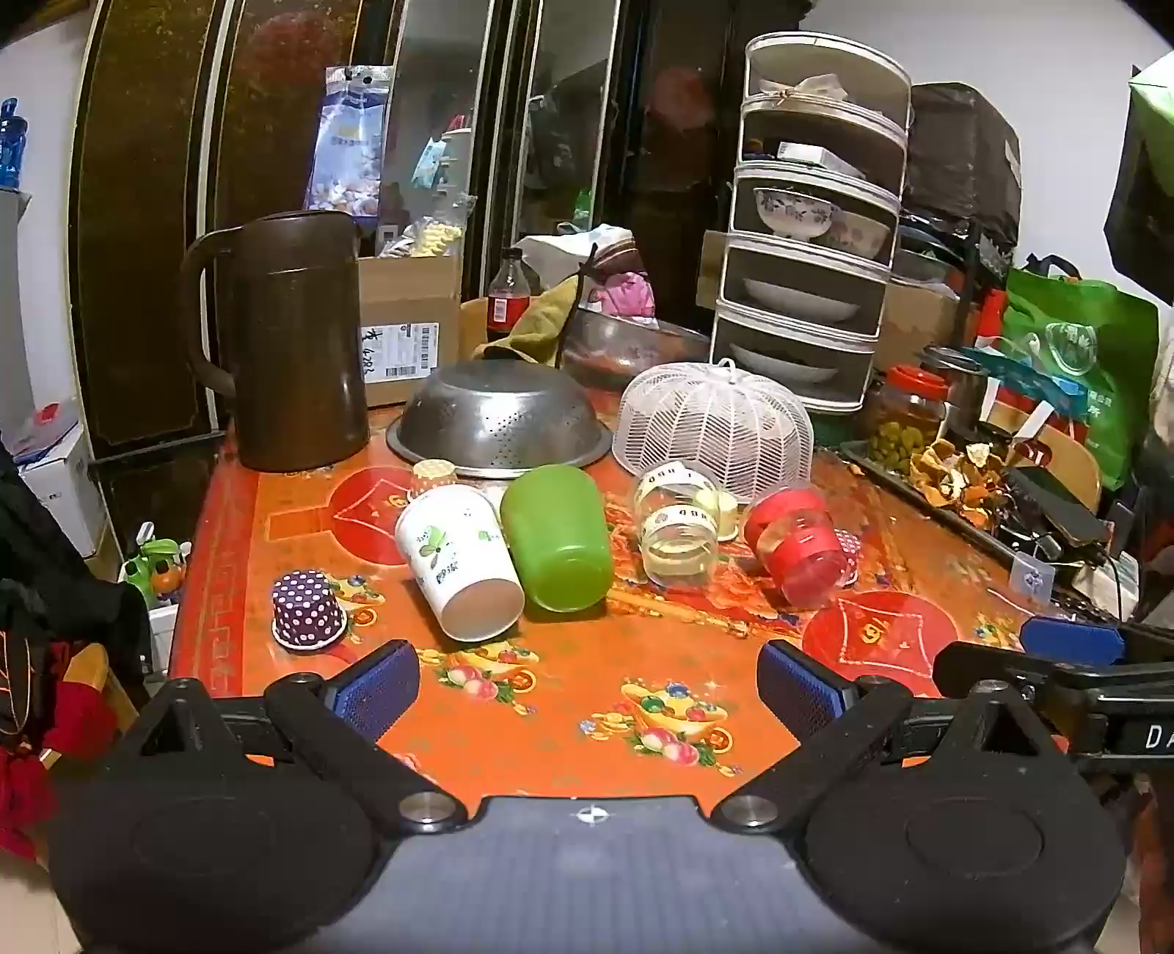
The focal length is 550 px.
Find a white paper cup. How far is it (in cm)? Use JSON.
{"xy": [459, 562], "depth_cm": 29.1}
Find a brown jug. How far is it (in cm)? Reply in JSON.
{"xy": [290, 338], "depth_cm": 43.7}
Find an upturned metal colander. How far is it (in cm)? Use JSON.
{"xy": [500, 419], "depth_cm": 51.7}
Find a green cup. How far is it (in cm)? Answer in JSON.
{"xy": [558, 536], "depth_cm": 32.5}
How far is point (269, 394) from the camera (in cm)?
44.9
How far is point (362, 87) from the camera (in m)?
0.74
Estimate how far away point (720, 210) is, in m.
1.28
